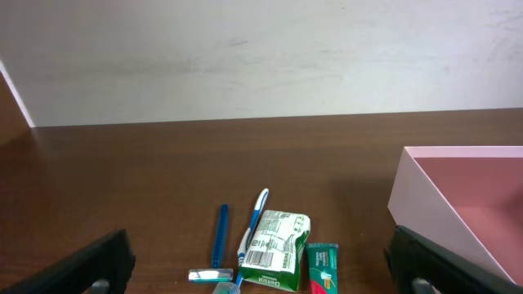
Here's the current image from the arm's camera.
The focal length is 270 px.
(1) What is the forward (approach-axis) distance from the jaw tips to the toothbrush at 260,202?
Solution: ~21.6 centimeters
(2) If the end effector wanted to touch the toothpaste tube at 322,251, how should it shift along each of its own axes?
Solution: 6.5 centimeters right; 15.2 centimeters down; 13.4 centimeters forward
